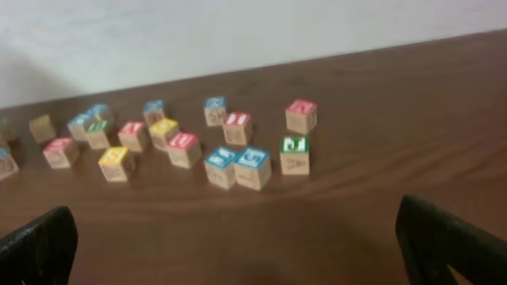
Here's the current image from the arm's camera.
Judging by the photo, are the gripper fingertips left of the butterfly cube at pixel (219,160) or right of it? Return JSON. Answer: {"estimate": "right"}
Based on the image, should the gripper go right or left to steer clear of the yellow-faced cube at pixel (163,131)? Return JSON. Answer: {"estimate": "right"}
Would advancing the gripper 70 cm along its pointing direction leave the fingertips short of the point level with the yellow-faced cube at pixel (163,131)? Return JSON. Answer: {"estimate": false}
